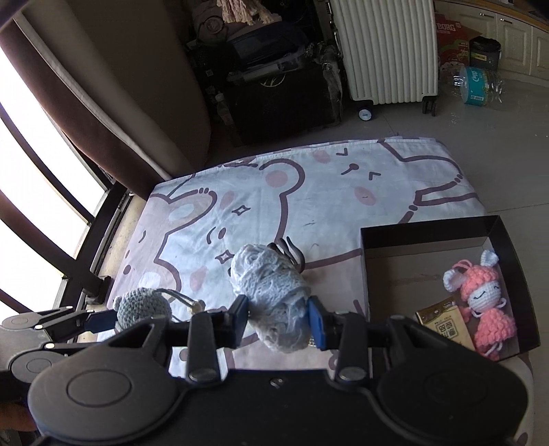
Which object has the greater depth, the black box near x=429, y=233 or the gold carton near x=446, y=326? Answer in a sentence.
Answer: The black box sits farther back.
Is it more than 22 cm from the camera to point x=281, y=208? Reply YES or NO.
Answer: YES
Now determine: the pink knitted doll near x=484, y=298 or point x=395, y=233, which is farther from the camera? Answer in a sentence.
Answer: The more distant is point x=395, y=233.
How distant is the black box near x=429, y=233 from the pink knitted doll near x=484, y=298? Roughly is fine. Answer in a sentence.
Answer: It's about 11 cm.
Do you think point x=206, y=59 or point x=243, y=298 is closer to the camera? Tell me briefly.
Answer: Closer: point x=243, y=298
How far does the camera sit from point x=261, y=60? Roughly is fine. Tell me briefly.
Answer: About 74 cm from the camera.
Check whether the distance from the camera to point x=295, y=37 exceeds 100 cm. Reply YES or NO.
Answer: NO
